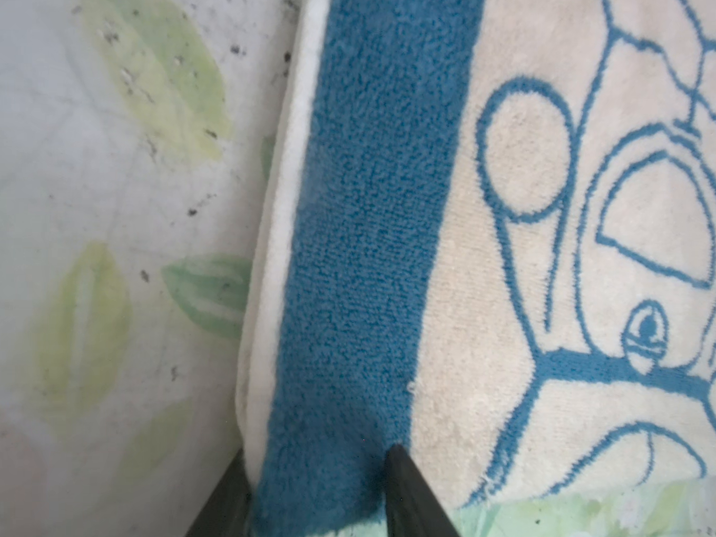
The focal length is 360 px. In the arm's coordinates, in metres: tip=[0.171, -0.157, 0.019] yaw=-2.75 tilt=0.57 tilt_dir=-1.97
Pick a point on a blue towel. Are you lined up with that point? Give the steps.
Blue towel: at (555, 143)
Spot straight below the gripper: (320, 471)
Offset right in the image ≈ 0.079 m
Offset up in the image ≈ 0.085 m
Image right, in the arm's axes = (cos(yaw), sin(yaw)) = (cos(-2.75), sin(-2.75)) = (-0.924, -0.382)
Image up, in the arm's axes = (-sin(yaw), cos(yaw)) = (0.382, -0.924)
Move = offset right × image right + offset up × image up = 0.079 × (-0.924, -0.382) + 0.085 × (0.382, -0.924) = (-0.041, -0.109) m
New position = tip + move = (0.171, -0.157) + (-0.041, -0.109) = (0.130, -0.266) m
Distance to move = √((-0.041)² + (-0.109)²) = 0.116 m
Lined up (within 0.02 m)? 0.116 ≥ 0.02, so no
